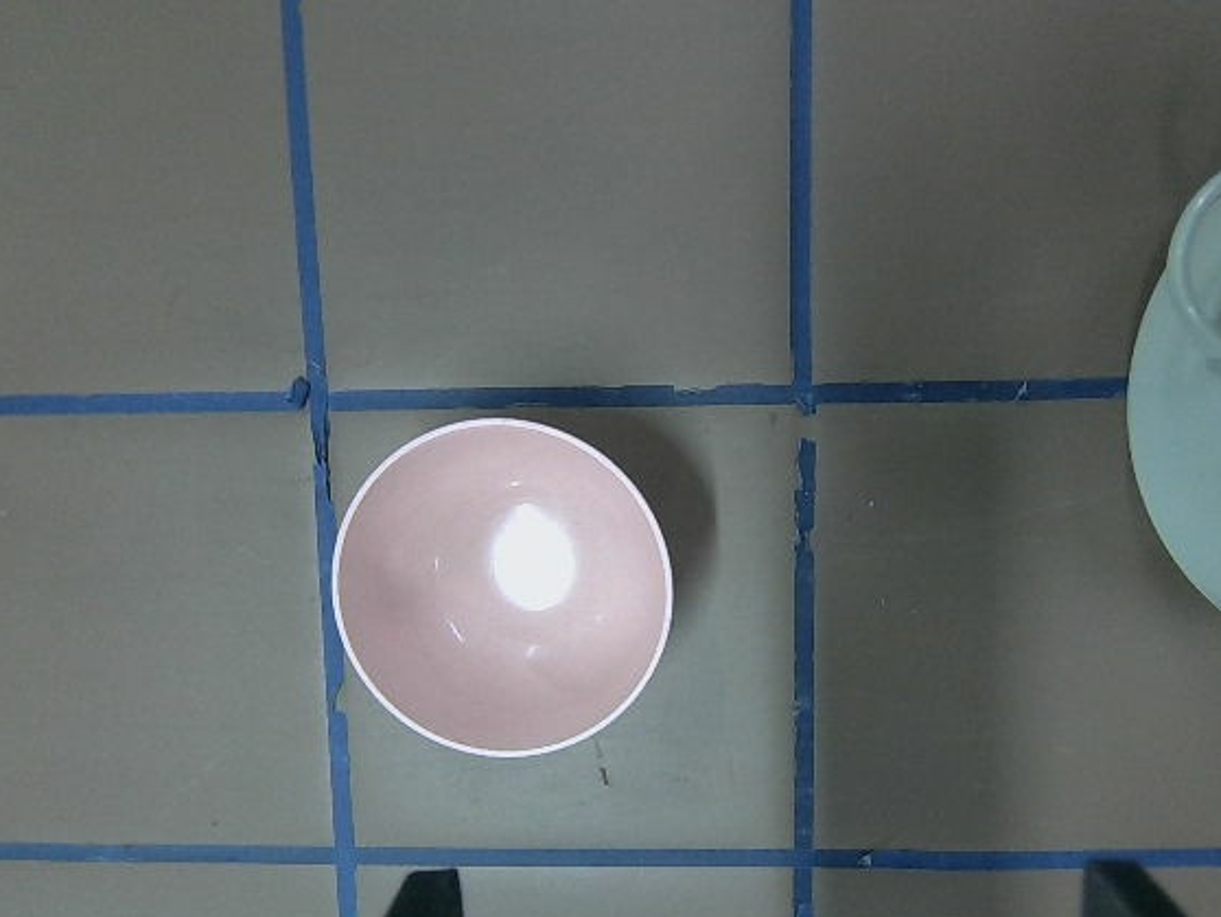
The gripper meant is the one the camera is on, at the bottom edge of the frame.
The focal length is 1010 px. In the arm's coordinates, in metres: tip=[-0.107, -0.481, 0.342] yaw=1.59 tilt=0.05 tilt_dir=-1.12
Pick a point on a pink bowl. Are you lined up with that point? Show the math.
Pink bowl: at (502, 567)
Spot straight below the gripper: (743, 556)
Offset right in the picture ≈ -0.119 m
Offset up in the picture ≈ -0.004 m
Picture right, in the arm's axes = (cos(yaw), sin(yaw)) = (cos(1.59), sin(1.59)) = (-0.019, 1.000)
Picture up, in the arm's axes = (-sin(yaw), cos(yaw)) = (-1.000, -0.019)
Move = offset right × picture right + offset up × picture up = -0.119 × (-0.019, 1.000) + (-0.004) × (-1.000, -0.019) = (0.006, -0.119) m
Goal = tip + move = (-0.107, -0.481) + (0.006, -0.119) = (-0.101, -0.600) m
Distance to move = √(0.006² + (-0.119)²) = 0.119 m
Lined up (within 0.02 m)? 0.119 ≥ 0.02, so no
